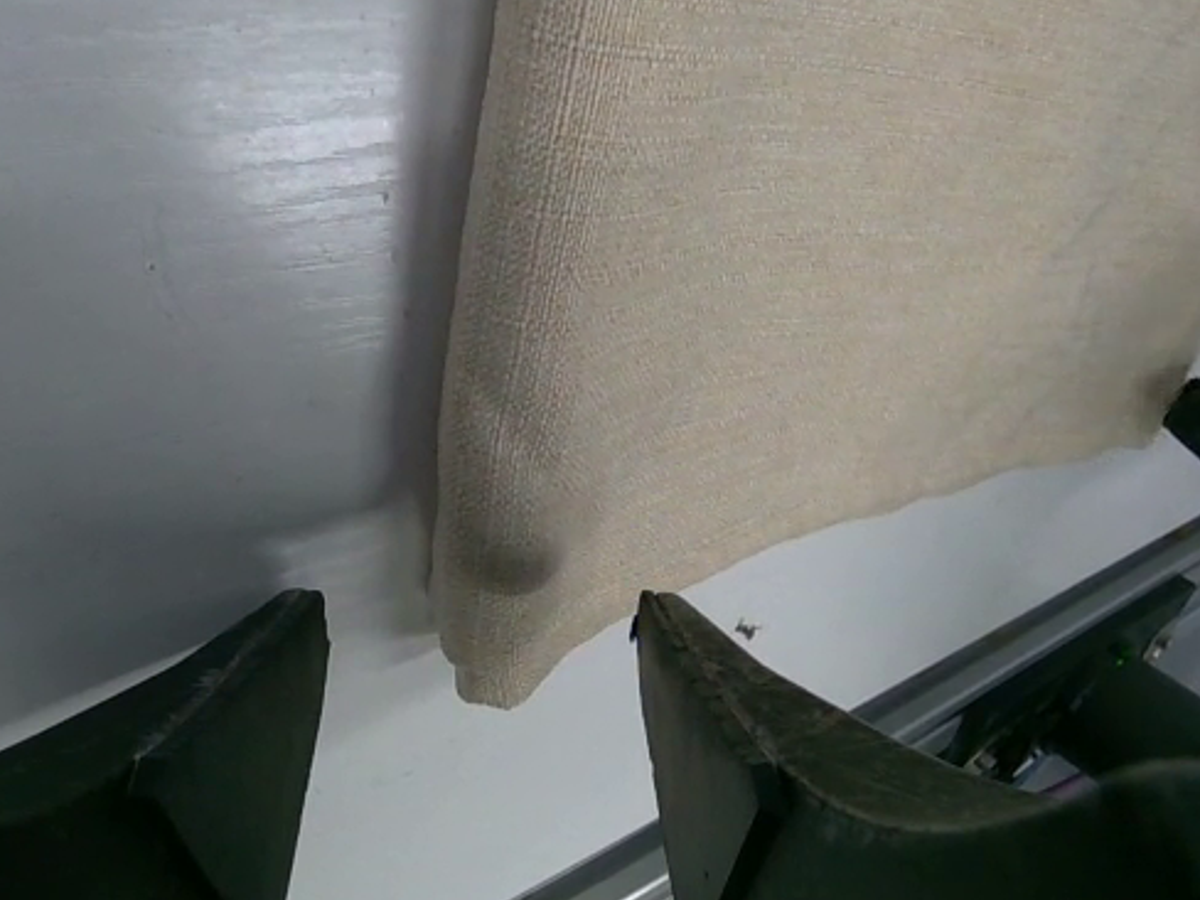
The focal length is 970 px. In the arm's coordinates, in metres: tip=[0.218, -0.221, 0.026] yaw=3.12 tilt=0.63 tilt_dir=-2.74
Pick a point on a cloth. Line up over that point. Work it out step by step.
Cloth: pixel (864, 205)
Where the gripper would land: (425, 549)
Gap right in the picture ≈ 0.093 m
Gap up in the picture ≈ 0.040 m
Picture right, in the arm's axes = (cos(yaw), sin(yaw)) = (cos(3.12), sin(3.12)) = (-1.000, 0.022)
Picture up, in the arm's axes = (-sin(yaw), cos(yaw)) = (-0.022, -1.000)
Move = gap right × picture right + gap up × picture up = 0.093 × (-1.000, 0.022) + 0.040 × (-0.022, -1.000) = (-0.094, -0.038) m
Goal = tip + move = (0.218, -0.221) + (-0.094, -0.038) = (0.124, -0.259) m
Distance to move = √((-0.094)² + (-0.038)²) = 0.101 m
Lined up before the move (within 0.02 m)? 0.101 ≥ 0.02, so no
